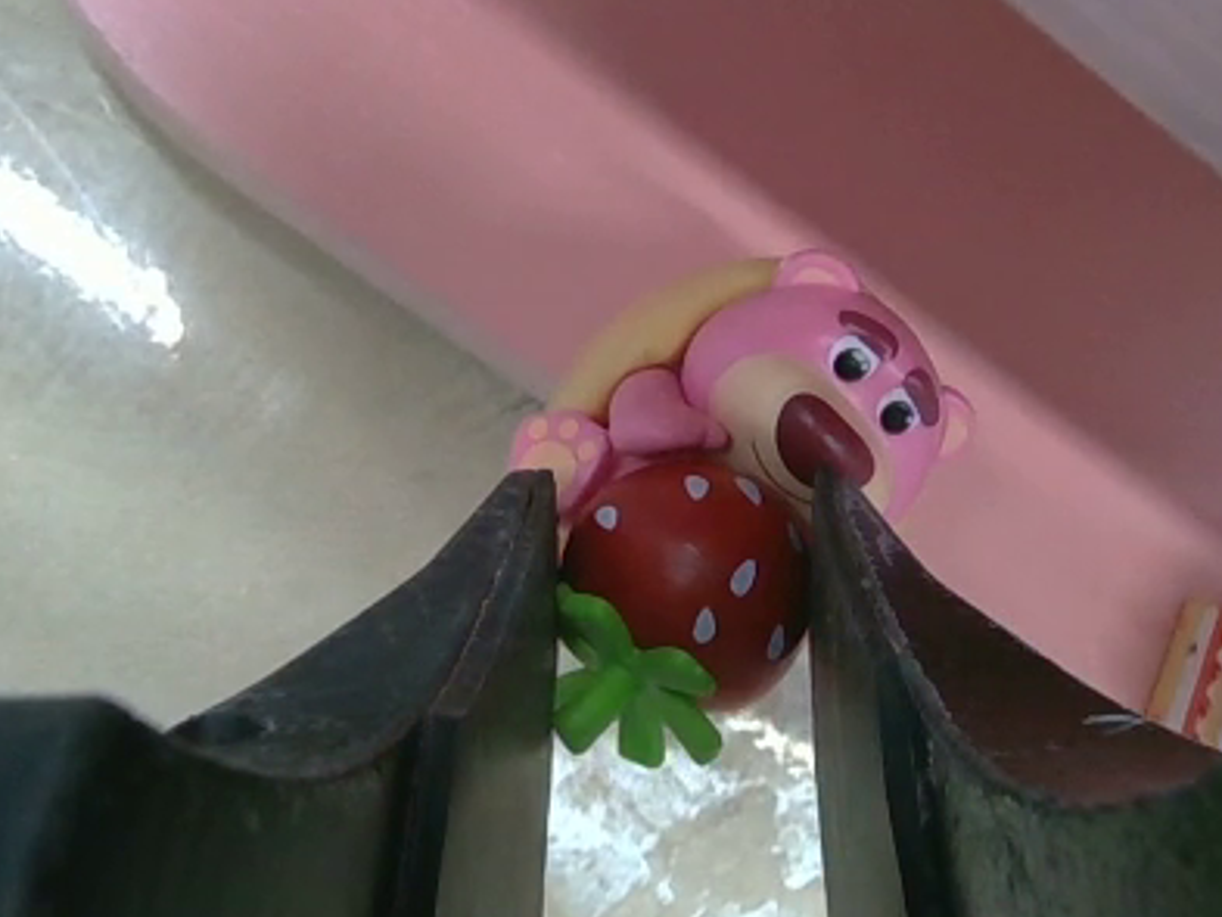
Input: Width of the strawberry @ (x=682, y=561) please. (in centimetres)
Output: 2.0 centimetres.
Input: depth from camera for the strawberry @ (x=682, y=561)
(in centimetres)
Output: 13.2 centimetres.
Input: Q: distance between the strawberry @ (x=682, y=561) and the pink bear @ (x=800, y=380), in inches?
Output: 1.2 inches.
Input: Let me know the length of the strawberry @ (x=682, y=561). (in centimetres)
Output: 3.1 centimetres.
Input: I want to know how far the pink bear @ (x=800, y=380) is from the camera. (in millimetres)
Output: 152 millimetres.
